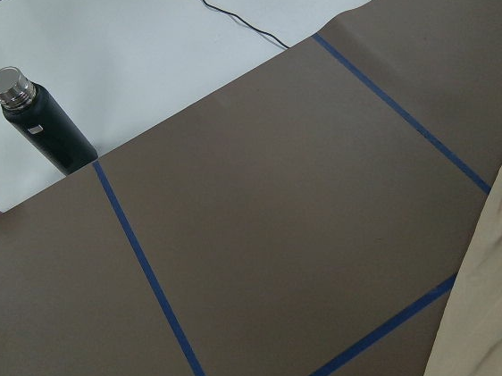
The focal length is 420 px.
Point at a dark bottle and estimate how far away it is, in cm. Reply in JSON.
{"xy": [30, 108], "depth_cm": 57.1}
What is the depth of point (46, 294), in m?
0.534
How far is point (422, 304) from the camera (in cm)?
45.2
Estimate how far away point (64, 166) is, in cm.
67.8
